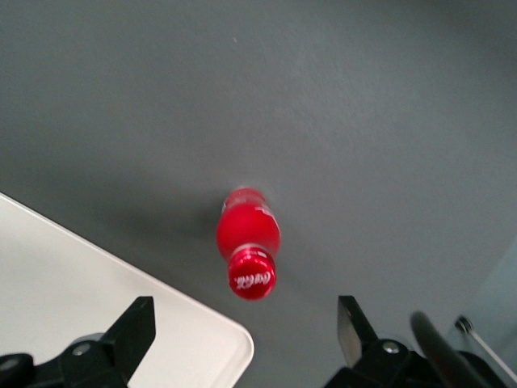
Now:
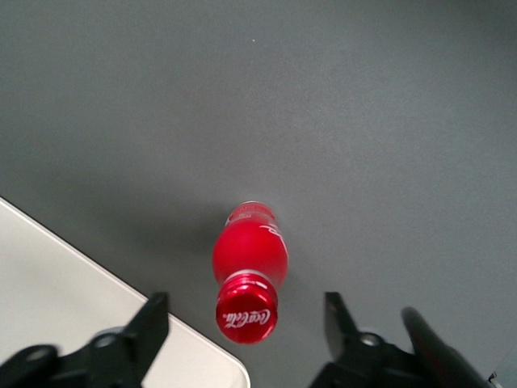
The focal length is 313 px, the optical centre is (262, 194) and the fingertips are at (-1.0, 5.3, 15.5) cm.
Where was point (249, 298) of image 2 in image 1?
[253, 264]
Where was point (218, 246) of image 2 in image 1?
[221, 227]
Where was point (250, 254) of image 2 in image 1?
[249, 231]
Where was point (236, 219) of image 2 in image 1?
[233, 204]
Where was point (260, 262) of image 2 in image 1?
[258, 237]
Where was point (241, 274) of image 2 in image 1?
[245, 247]
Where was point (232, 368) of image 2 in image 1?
[236, 332]
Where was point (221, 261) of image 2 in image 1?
[225, 238]
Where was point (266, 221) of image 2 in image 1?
[259, 203]
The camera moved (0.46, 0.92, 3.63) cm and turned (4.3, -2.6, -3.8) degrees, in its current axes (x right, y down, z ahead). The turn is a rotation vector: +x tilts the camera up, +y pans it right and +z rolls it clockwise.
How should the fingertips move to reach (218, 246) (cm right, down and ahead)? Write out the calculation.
Match in image 1: (221, 227)
Lens distortion: small
Corrected for the turn = (221, 227) rotated by (-4.3, 2.6, 3.8) degrees = (232, 248)
Parallax in x = 232 - 218 = 14 px
Pixels from centre = 232 - 262 = -30 px
Depth = (focal length × move right - pixels from centre × move ahead) / parallax = (313 × 0.46 - (-30) × 3.63) / 14 = (143.98 - (-108.9)) / 14 = 252.88 / 14 = 18.1 cm
Right of the camera = (x - centre x) × depth / focal length = (218 - 262) × 18.1 / 313 = -2.5 cm
Down from the camera = (y - centre y) × depth / focal length = (246 - 194) × 18.1 / 313 = 3.0 cm
Offset = (right, down, depth) - fingertips = (-2.5, 3.0, 18.1) - (-1.0, 5.3, 15.5) = (-1.5, -2.3, 2.6) cm
If I closed now, would that point be between the fingertips? no
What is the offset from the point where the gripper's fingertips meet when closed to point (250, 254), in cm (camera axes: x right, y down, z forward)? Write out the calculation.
Match in image 1: (249, 231)
Lens distortion: small, but the shift is too small to rely on once the turn is undone
Depth ≈ 16.5 cm
Right of the camera = (x - centre x) × depth / focal length = (250 - 262) × 16.5 / 313 = -0.6 cm
Down from the camera = (y - centre y) × depth / focal length = (254 - 194) × 16.5 / 313 = 3.2 cm
Offset = (right, down, depth) - fingertips = (-0.6, 3.2, 16.5) - (-1.0, 5.3, 15.5) = (0.4, -2.1, 1.0) cm
If I closed now, would that point be between the fingertips? no
